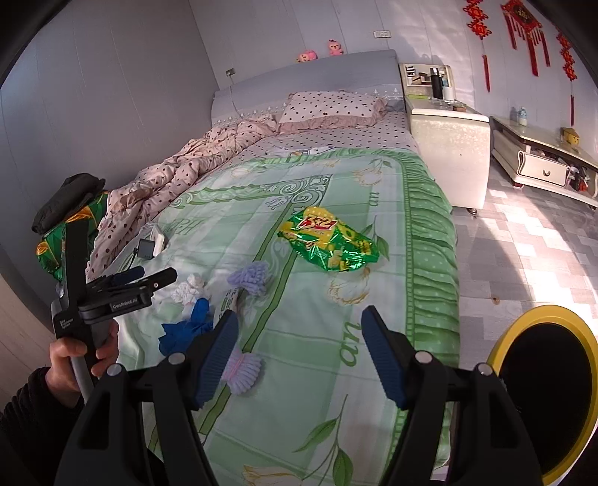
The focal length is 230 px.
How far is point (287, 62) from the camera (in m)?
1.763
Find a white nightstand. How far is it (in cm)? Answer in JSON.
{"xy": [449, 149], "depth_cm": 91.7}
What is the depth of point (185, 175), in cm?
120.7
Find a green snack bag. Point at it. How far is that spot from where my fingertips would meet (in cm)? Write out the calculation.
Where the fingertips would meet: at (300, 318), depth ≈ 12.9 cm
Green snack bag: at (329, 243), depth ≈ 39.7 cm
Forward = object depth − fingertip depth = 39.7 − 12.9 = 26.8 cm
Right of the fingertips ≈ 5.1 cm
Down from the fingertips ≈ -5.6 cm
Distance = √(forward² + right² + down²) = √(26.8² + 5.1² + (-5.6)²) = 27.8 cm
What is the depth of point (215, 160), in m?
1.346
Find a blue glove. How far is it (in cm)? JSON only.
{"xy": [186, 328], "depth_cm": 32.8}
